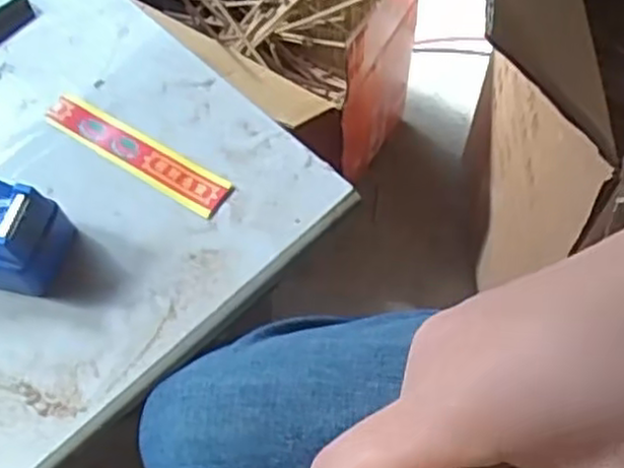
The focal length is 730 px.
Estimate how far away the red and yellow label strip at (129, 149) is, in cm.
45.9
